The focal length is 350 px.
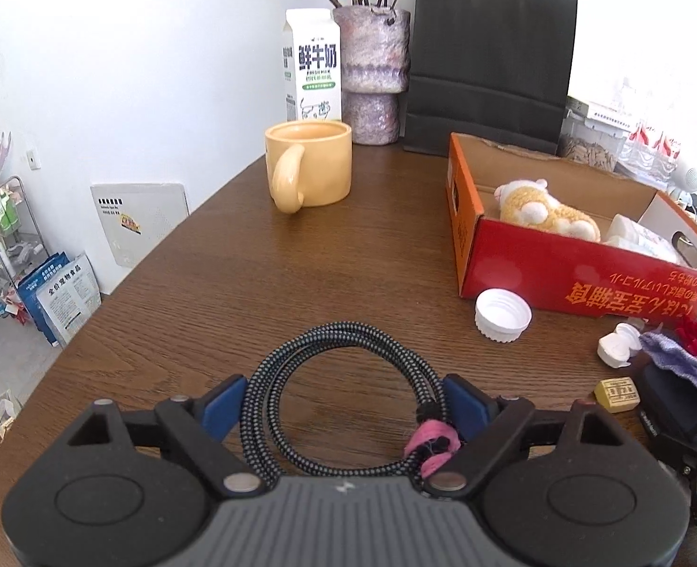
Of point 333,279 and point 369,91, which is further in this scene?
point 369,91

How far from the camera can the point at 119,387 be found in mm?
187

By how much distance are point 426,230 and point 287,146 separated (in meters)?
0.161

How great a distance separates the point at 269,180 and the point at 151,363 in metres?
0.231

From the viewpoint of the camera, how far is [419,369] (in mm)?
143

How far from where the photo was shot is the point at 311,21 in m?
0.408

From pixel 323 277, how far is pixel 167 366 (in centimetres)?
13.6

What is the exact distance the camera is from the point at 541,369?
204 millimetres

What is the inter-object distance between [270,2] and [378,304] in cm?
64.3

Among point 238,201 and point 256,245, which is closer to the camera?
point 256,245

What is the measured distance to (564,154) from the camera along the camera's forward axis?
0.478 meters

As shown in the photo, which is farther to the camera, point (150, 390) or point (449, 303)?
point (449, 303)

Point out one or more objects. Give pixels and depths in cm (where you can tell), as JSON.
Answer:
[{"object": "tabletop", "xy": [301, 261], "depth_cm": 29.4}, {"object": "braided cable coil", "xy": [344, 360]}]

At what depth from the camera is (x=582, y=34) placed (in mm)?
408

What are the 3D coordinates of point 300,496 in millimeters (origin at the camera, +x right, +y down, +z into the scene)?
(-9, 38, 54)

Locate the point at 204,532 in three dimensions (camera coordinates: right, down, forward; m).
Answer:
(-0.023, 0.040, 0.042)

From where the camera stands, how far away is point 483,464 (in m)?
0.063

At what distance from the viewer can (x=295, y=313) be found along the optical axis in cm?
24.5
